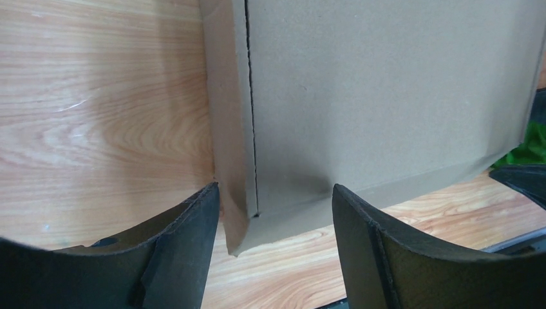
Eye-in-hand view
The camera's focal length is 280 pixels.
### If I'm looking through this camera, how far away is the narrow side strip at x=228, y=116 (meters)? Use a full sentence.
Measured from the camera, the narrow side strip at x=228, y=116 is 0.135 meters away.

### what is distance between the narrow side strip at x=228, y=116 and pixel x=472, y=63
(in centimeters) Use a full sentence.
In the real scene, the narrow side strip at x=228, y=116 and pixel x=472, y=63 are separated by 17.1 centimeters, point to point.

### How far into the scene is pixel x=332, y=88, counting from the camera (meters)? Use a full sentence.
Along the camera's viewing axis, pixel x=332, y=88 is 0.139 meters out.

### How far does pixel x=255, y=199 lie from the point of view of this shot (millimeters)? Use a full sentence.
The range from the camera to pixel x=255, y=199 is 133 millimeters.

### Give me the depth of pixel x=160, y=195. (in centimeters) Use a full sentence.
Pixel x=160, y=195 has a depth from the camera of 17.3 centimeters.

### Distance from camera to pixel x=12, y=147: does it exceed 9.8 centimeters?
Yes

